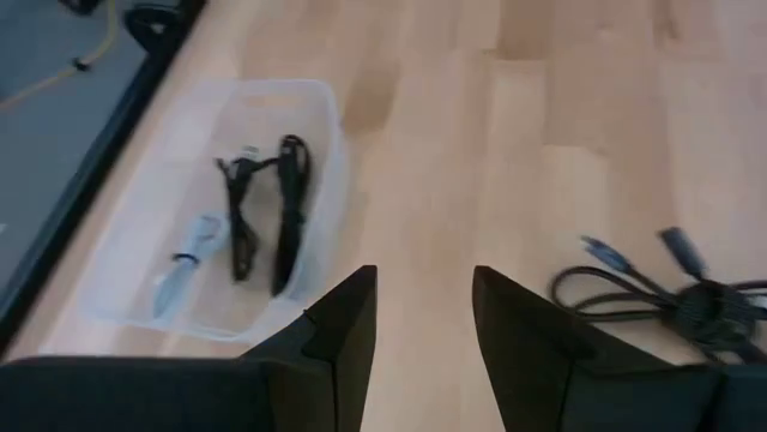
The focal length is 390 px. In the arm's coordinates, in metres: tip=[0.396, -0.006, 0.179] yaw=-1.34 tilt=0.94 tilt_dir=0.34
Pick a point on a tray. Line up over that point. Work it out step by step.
Tray: at (324, 120)
Where the gripper would land: (441, 395)
Error right in the picture ≈ -0.099 m
Error up in the picture ≈ 0.257 m
Picture right, in the arm's axes = (cos(yaw), sin(yaw)) = (cos(-1.34), sin(-1.34)) = (0.229, -0.973)
Picture up, in the arm's axes = (-sin(yaw), cos(yaw)) = (0.973, 0.229)
Move = error right × picture right + error up × picture up = -0.099 × (0.229, -0.973) + 0.257 × (0.973, 0.229) = (0.227, 0.155) m
Goal = tip + move = (0.396, -0.006) + (0.227, 0.155) = (0.623, 0.149) m
Length of the move = √(0.227² + 0.155²) = 0.275 m
Lined up to begin with (within 0.02 m)? 0.275 ≥ 0.02, so no
